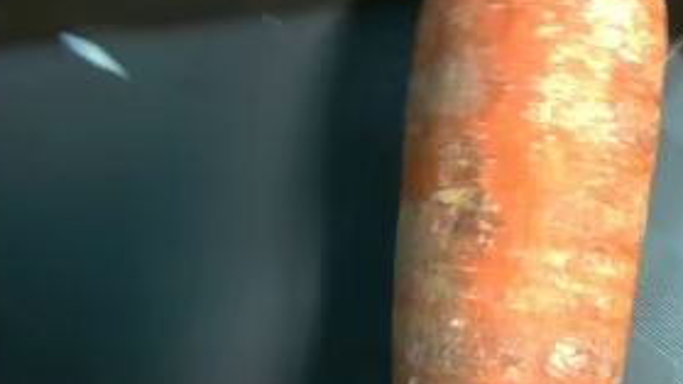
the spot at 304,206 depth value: 11.4 cm
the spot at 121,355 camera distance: 11.8 cm
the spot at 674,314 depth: 10.5 cm
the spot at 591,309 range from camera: 7.5 cm
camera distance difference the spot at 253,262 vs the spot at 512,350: 4.0 cm
